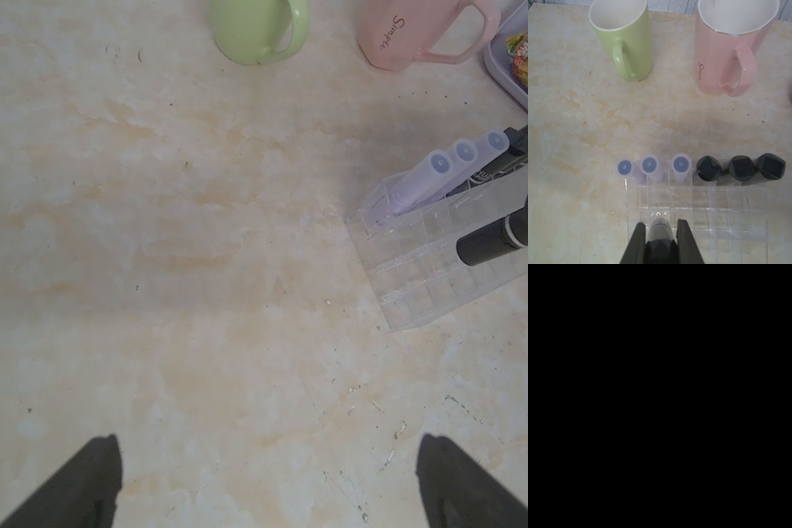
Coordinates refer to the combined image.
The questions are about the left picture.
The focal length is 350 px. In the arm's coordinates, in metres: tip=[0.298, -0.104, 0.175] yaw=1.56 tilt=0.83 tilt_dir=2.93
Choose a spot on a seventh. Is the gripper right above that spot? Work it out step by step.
Seventh: at (492, 241)
Going straight down, the gripper lands at: (210, 405)
Offset right in the picture ≈ 0.152 m
Offset up in the picture ≈ 0.087 m
Picture right, in the arm's axes = (cos(yaw), sin(yaw)) = (cos(1.56), sin(1.56)) = (0.011, 1.000)
Picture up, in the arm's axes = (-sin(yaw), cos(yaw)) = (-1.000, 0.011)
Move = offset right · picture right + offset up · picture up = 0.152 · (0.011, 1.000) + 0.087 · (-1.000, 0.011) = (-0.085, 0.153) m
Goal = tip + move = (0.298, -0.104) + (-0.085, 0.153) = (0.213, 0.049) m
Distance to move = √((-0.085)² + 0.153²) = 0.175 m
Lined up (within 0.02 m)? 0.175 ≥ 0.02, so no
